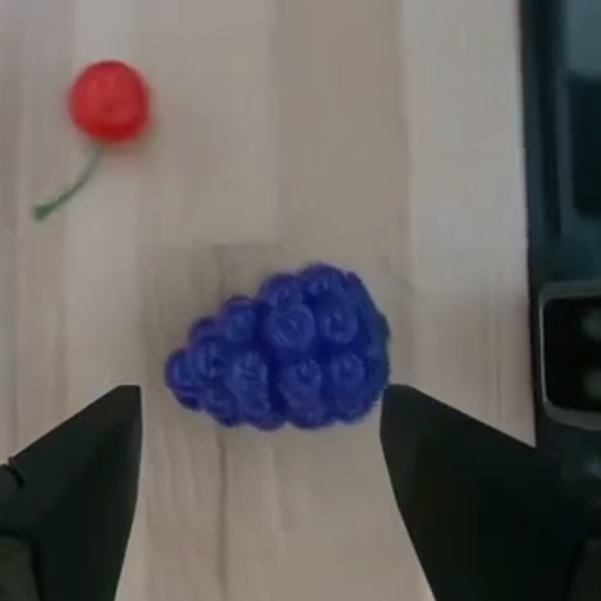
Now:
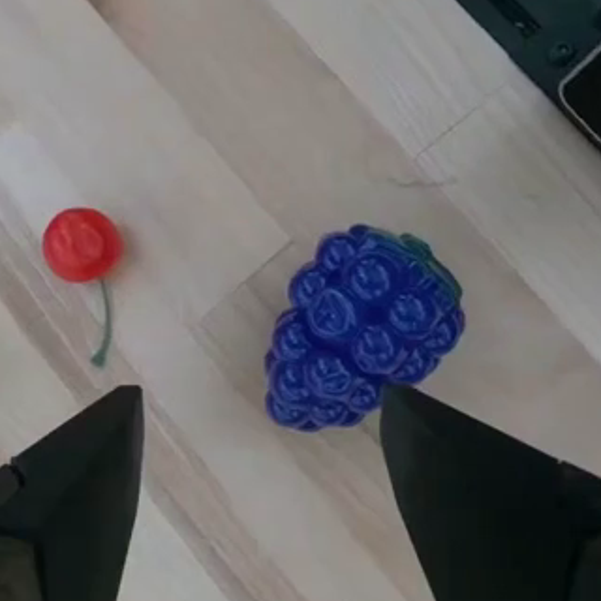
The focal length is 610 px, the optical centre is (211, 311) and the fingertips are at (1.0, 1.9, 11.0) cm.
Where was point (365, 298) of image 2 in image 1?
[325, 335]
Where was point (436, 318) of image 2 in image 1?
[363, 391]
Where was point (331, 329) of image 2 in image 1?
[283, 339]
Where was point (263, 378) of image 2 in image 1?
[182, 337]
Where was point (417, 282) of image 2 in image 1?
[372, 351]
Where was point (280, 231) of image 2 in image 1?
[272, 229]
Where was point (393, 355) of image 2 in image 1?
[310, 395]
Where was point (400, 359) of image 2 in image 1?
[311, 402]
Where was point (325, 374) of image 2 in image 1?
[247, 370]
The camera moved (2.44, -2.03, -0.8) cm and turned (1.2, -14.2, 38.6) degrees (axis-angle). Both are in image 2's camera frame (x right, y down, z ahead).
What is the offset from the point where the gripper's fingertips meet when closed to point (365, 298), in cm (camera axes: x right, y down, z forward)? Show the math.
Same point in image 1: (325, 335)
Lens distortion: small
Without the rotation = (325, 335) rotated by (-1.2, 14.2, -38.6) degrees = (474, 215)
Shift in x = 474 - 365 = 109 px
Pixels from centre = 474 - 211 = 263 px
Depth = (focal length * move right - pixels from centre * move ahead) / shift = (610 * 2.44 - 263 * (-0.8)) / 109 = (1488.4 - (-210.4)) / 109 = 1698.8 / 109 = 15.6 cm
Right of the camera = (x - centre x) * depth / focal length = (365 - 211) * 15.6 / 610 = 3.9 cm
Down from the camera = (y - centre y) * depth / focal length = (298 - 311) * 15.6 / 610 = -0.3 cm
Offset = (right, down, depth) - fingertips = (3.9, -0.3, 15.6) - (1.0, 1.9, 11.0) = (2.9, -2.2, 4.6) cm
Would the fingertips close on that exact spot? no
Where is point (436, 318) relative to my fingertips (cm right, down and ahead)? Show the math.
Same point in image 1: (363, 391)
Lens distortion: small
Without the rotation = (363, 391) rotated by (-1.2, 14.2, -38.6) degrees = (550, 235)
Shift in x = 550 - 436 = 114 px
Pixels from centre = 550 - 211 = 339 px
Depth = (focal length * move right - pixels from centre * move ahead) / shift = (610 * 2.44 - 339 * (-0.8)) / 114 = (1488.4 - (-271.2)) / 114 = 1759.6 / 114 = 15.4 cm
Right of the camera = (x - centre x) * depth / focal length = (436 - 211) * 15.4 / 610 = 5.7 cm
Down from the camera = (y - centre y) * depth / focal length = (318 - 311) * 15.4 / 610 = 0.2 cm
Offset = (right, down, depth) - fingertips = (5.7, 0.2, 15.4) - (1.0, 1.9, 11.0) = (4.7, -1.7, 4.4) cm
Would the fingertips close on that exact spot? no
